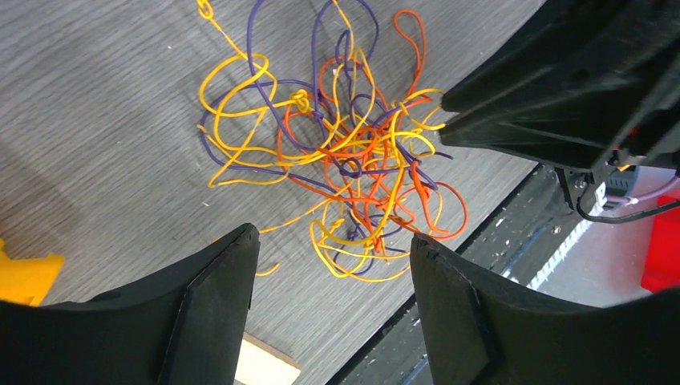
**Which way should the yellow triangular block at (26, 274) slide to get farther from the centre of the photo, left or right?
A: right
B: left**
B: left

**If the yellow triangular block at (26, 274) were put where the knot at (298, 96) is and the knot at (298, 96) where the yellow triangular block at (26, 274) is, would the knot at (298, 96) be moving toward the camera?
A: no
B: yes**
B: yes

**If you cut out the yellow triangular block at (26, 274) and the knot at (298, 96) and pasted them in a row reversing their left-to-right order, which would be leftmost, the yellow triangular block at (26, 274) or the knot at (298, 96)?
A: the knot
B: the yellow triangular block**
A: the knot

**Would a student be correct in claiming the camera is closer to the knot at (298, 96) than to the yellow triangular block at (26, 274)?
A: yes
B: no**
B: no

